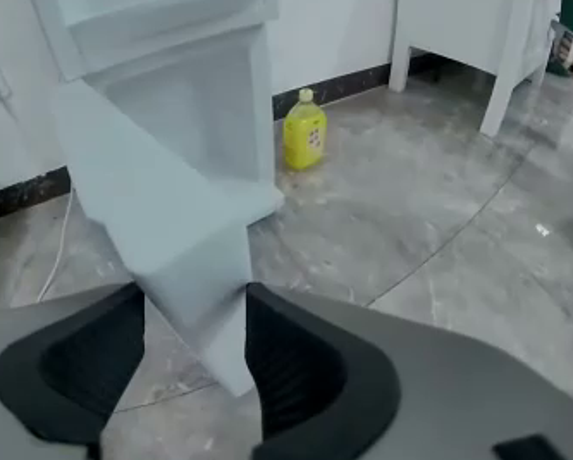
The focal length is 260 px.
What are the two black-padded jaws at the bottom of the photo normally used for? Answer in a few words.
Gripping and holding objects
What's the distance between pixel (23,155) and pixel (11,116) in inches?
I'd say 4.7 inches.
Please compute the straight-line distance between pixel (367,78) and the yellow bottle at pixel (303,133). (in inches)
Approximately 22.3 inches.
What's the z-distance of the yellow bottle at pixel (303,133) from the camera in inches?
I'd say 24.1 inches.
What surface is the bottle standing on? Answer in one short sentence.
The bottle is standing on the grey floor.
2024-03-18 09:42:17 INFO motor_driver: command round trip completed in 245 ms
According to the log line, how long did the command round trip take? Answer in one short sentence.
The command round trip took 245 ms.
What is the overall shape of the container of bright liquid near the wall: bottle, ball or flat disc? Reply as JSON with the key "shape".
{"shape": "bottle"}
